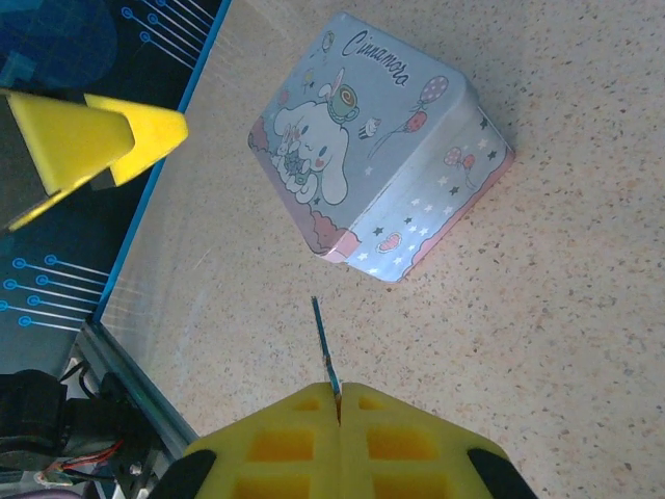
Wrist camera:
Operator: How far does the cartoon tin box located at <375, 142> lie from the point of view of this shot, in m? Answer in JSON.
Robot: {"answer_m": 0.238}
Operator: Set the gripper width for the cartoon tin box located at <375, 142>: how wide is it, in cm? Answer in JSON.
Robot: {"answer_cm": 12.7}
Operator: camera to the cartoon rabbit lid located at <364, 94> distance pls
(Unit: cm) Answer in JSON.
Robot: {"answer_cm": 25.9}
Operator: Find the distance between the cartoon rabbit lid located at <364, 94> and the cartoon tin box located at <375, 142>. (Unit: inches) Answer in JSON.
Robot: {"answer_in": 1.7}
